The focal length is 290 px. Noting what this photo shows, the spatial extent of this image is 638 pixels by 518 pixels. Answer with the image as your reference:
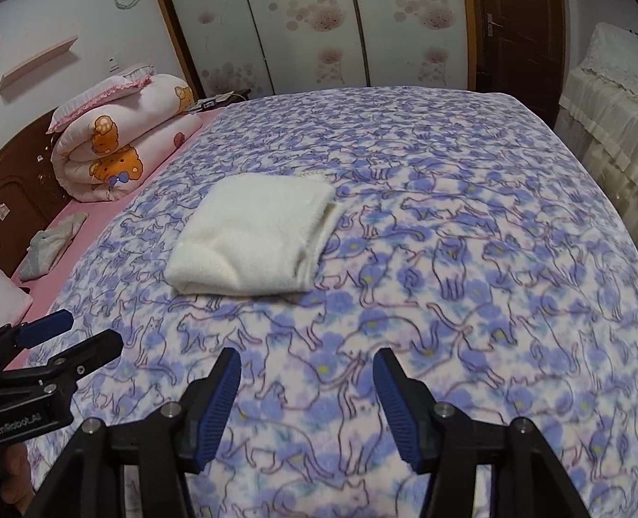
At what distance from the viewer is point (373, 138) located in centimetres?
78.8

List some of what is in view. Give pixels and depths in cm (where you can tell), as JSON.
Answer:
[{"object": "wooden headboard", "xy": [9, 199]}, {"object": "blue cat-print bedspread", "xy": [469, 284], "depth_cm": 40.2}, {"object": "white fleece garment", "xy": [253, 234], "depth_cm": 47.7}]

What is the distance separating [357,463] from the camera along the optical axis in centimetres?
27.2

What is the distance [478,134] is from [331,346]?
78.3 cm

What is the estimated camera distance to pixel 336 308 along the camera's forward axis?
0.420 meters

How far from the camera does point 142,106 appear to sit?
858 mm

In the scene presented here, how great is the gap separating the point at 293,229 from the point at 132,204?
627 millimetres

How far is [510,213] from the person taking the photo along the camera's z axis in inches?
19.20

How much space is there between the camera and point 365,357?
363mm

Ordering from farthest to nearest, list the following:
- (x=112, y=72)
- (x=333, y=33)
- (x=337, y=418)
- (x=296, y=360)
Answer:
1. (x=333, y=33)
2. (x=112, y=72)
3. (x=296, y=360)
4. (x=337, y=418)

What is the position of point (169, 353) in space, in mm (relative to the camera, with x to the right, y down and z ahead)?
(-248, 154, 415)

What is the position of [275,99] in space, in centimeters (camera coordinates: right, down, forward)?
(-20.9, -80.7, 127.9)

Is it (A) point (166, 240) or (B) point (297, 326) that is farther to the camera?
(A) point (166, 240)

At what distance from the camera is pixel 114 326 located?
1.517 ft

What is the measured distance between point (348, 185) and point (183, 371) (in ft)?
1.618

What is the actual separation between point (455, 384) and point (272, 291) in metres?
0.299

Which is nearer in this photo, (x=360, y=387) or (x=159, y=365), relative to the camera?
(x=360, y=387)

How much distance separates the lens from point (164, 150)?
1.026 meters
